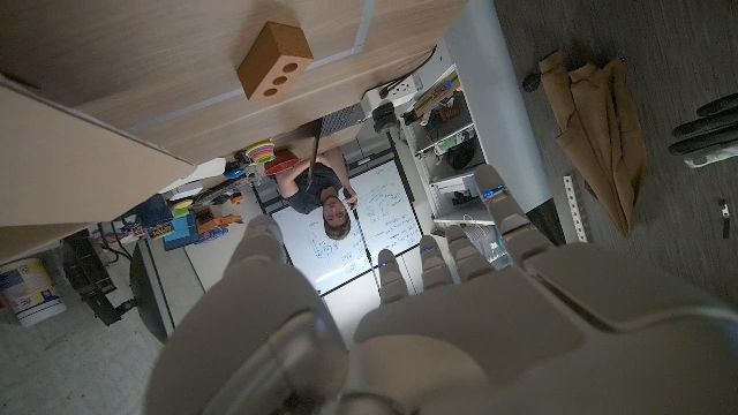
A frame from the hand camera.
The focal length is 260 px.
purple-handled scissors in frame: False
